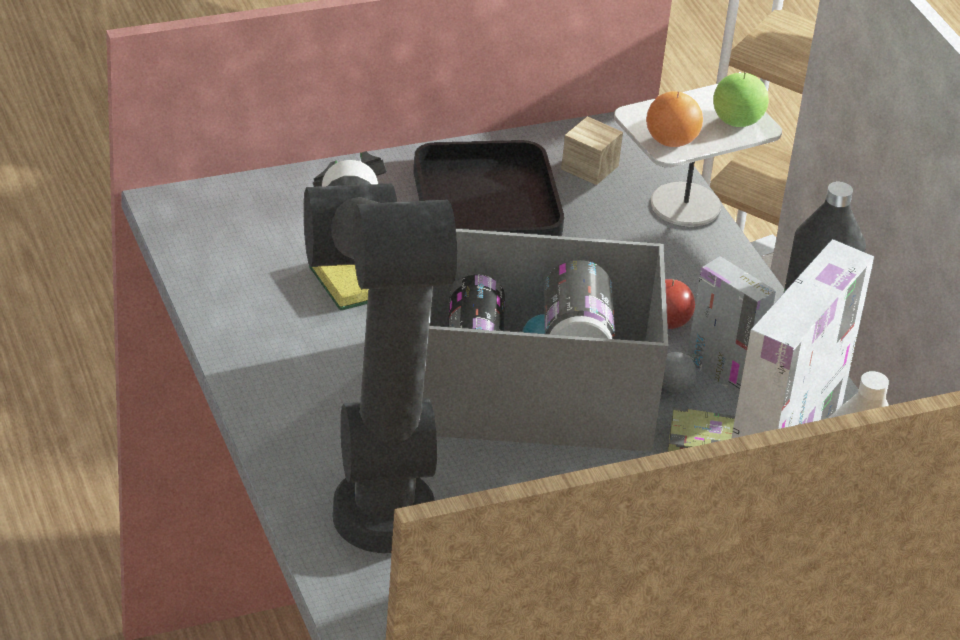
depth from camera for the tray seen at 492,185
A rough figure will do.
Looks like 11 ft.
Camera-to-surface at 417,212 range? A rough figure will do.
Somewhere near 9 ft.
Of the block seen at 591,150 and the surface at 425,296, which sits deeper in the scene?
The block seen at 591,150 is the farther one.
what is distance of the jar seen at 579,301 to the camera
A rough figure will do.
Maybe 10 ft.
Give me the range from the camera to the ball seen at 678,372. A rough figure will do.
Looks like 10 ft.
Which one is closer up, the surface at 881,493 or the surface at 607,410?
It looks like the surface at 881,493 is nearer.
Guess how far the surface at 43,475 is from the lens. A rough figure will do.
I'd estimate 14 ft.
Distance of the surface at 659,366 from camera < 17 ft?
Yes
